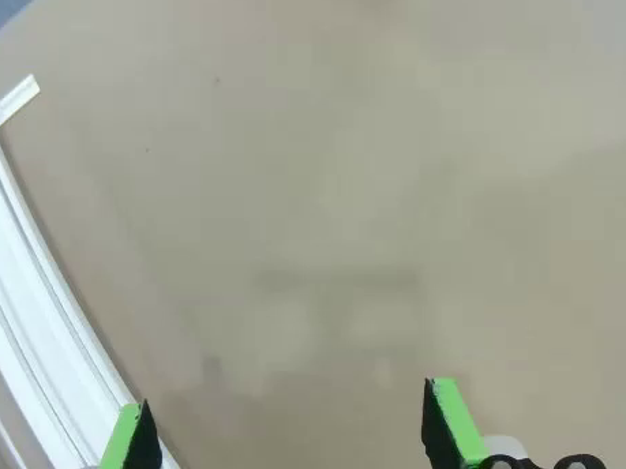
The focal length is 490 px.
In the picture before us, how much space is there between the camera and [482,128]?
0.256 metres

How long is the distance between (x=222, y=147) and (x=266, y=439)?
0.156 meters

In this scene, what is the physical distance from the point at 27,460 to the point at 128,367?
93mm

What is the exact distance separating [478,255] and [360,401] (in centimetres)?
9.5

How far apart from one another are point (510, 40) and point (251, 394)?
0.250 meters

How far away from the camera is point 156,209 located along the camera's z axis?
10.17 inches

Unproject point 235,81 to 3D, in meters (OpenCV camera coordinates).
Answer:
(-0.043, -0.088, 0.269)

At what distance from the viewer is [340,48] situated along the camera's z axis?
26.9 cm

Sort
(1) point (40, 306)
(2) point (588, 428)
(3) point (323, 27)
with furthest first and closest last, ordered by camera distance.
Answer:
(3) point (323, 27)
(1) point (40, 306)
(2) point (588, 428)

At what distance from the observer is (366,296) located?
24.4 centimetres

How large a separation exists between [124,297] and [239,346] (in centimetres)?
6.9

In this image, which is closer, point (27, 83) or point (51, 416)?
point (51, 416)

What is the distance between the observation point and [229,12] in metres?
0.278

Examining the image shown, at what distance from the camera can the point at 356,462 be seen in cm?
22.9

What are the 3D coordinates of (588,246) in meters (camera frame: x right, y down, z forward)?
(0.151, 0.004, 0.241)

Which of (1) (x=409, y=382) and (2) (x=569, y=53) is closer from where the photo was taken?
(1) (x=409, y=382)

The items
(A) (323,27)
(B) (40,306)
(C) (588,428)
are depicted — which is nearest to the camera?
(C) (588,428)

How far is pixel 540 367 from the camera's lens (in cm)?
23.2

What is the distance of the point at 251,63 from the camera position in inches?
10.66

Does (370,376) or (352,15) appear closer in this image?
(370,376)

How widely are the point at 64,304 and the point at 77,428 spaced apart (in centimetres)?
7.0

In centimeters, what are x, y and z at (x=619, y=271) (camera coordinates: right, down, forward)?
(17.1, 1.8, 23.8)

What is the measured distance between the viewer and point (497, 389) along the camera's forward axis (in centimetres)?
23.1
